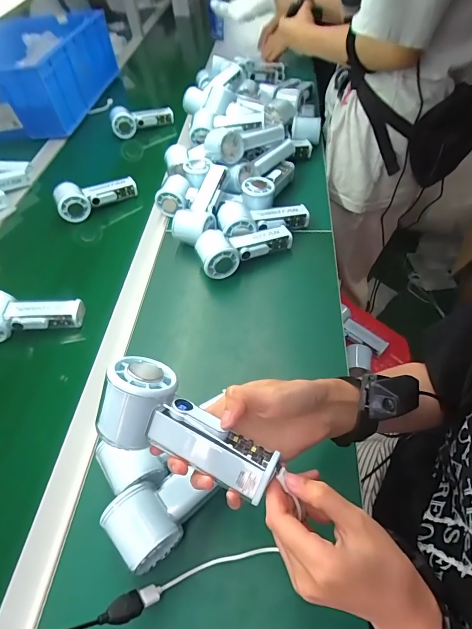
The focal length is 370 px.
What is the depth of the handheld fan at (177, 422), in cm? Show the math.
Endpoints: (103, 391), (279, 464)
Actual size ~ 15.3 cm
Size in the image = sqrt((279 - 103)**2 + (464 - 391)**2) = 191 px
Depth = focal length * actual size / size in the image = 370 * 15.3 / 191 = 29.6 cm
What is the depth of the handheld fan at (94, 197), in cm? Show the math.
Endpoints: (54, 200), (137, 193)
Actual size ~ 16.4 cm
Size in the image = sqrt((137 - 54)**2 + (200 - 193)**2) = 83 px
Depth = focal length * actual size / size in the image = 370 * 16.4 / 83 = 73.1 cm
